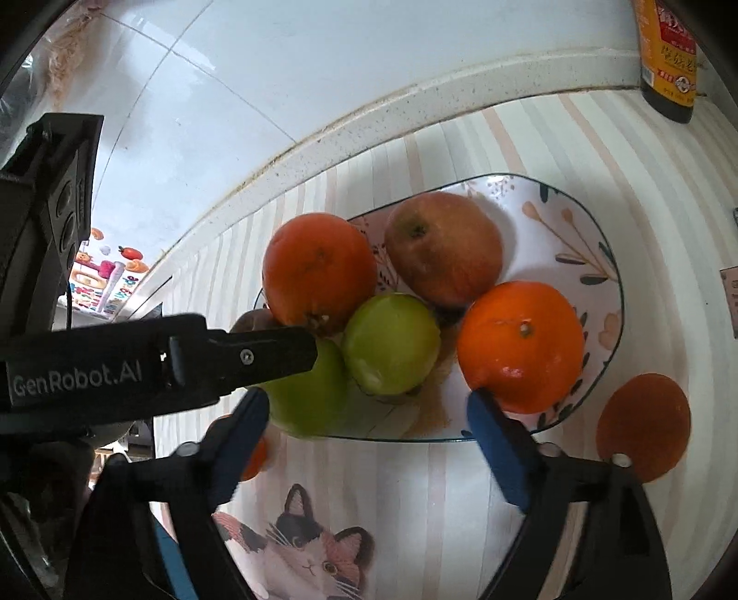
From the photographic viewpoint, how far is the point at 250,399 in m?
0.095

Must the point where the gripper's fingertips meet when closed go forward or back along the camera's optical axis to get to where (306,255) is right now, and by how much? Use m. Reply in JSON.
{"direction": "forward", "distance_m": 0.024}

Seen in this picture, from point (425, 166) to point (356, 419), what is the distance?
0.690ft

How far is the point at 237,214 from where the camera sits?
359 mm

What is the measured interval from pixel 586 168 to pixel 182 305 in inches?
22.42

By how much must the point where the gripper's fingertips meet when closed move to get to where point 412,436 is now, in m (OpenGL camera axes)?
(0.023, -0.031, -0.015)

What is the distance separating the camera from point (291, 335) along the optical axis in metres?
0.108

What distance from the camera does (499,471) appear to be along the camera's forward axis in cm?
7.1

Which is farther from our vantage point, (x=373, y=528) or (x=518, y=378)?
(x=373, y=528)

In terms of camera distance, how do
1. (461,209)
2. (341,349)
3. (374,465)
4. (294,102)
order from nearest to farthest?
(461,209) → (341,349) → (374,465) → (294,102)

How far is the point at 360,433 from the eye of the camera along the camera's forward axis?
0.532ft

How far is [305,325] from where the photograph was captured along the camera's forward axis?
0.516 feet

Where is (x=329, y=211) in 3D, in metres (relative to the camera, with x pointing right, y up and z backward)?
(-0.038, 0.102, -0.271)

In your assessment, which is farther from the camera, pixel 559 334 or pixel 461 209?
pixel 461 209

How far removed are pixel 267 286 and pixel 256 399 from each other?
8.4 cm

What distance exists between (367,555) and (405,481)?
0.075 m

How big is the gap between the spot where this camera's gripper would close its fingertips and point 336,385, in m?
0.025

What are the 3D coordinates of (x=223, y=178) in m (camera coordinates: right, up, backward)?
(-0.186, 0.174, -0.305)

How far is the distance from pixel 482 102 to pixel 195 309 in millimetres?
466

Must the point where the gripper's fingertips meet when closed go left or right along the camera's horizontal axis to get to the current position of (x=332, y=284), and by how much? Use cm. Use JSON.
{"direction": "left", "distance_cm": 2.0}

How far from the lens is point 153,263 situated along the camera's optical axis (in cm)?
48.0

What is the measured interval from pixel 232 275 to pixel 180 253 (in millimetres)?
199

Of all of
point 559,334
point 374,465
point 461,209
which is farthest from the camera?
point 374,465

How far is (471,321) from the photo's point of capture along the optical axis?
0.394 feet

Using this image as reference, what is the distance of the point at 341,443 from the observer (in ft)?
0.644

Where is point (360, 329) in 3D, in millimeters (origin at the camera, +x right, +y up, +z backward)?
(-3, -8, -137)
